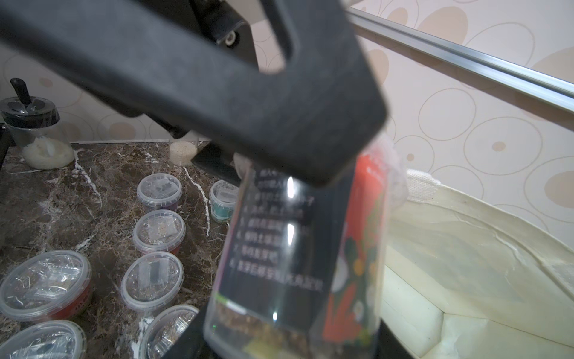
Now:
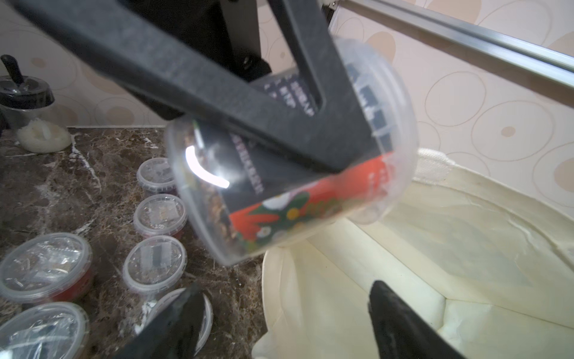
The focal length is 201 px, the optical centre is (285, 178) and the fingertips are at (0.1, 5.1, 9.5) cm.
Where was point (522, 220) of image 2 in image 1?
[508, 237]
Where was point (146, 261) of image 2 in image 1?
[143, 277]
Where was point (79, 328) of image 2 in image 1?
[77, 346]
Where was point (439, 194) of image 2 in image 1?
[429, 212]
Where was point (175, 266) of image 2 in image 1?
[173, 282]
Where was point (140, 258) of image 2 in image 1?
[138, 275]
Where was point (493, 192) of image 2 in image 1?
[479, 210]
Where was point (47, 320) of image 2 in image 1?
[46, 338]
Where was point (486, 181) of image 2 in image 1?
[471, 200]
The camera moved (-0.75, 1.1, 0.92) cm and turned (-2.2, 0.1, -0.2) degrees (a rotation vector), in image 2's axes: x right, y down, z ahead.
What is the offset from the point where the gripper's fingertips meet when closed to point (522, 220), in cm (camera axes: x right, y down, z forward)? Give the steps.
Same point in image 1: (508, 237)
Lens distortion: small
With the camera's turn undone = (508, 237) rotated by (2.2, -0.1, 0.2) degrees = (505, 229)
Disparity in x = 505 - 522 = -17 px
Pixels from centre = 505 - 285 = 220 px
Depth = (focal length * move right - pixels from centre * move ahead) / disparity = (201 * (-0.75) - 220 * 0.92) / (-17) = (-150.75 - 202.4) / (-17) = -353.15 / (-17) = 20.8 cm
Right of the camera: about 24.6 cm
Down from the camera: about 4.1 cm
Offset = (right, down, depth) - fingertips = (24.6, 4.1, 20.8) - (0.1, 5.1, 9.5) = (24.5, -1.0, 11.3) cm
If I closed now, would that point be between the fingertips? no
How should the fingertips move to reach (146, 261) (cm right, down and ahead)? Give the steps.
Same point in image 1: (143, 277)
Lens distortion: small
With the camera's turn undone = (143, 277) rotated by (2.2, -0.1, 0.2) degrees = (145, 267)
Disparity in y = 267 - 261 = 6 px, too small to triangulate
Depth by eye: about 25.9 cm
Right of the camera: about -18.1 cm
Down from the camera: about 10.0 cm
Offset = (right, down, depth) - fingertips = (-18.1, 10.0, 25.9) - (0.1, 5.1, 9.5) = (-18.2, 4.9, 16.4) cm
If I closed now, would that point be between the fingertips? no
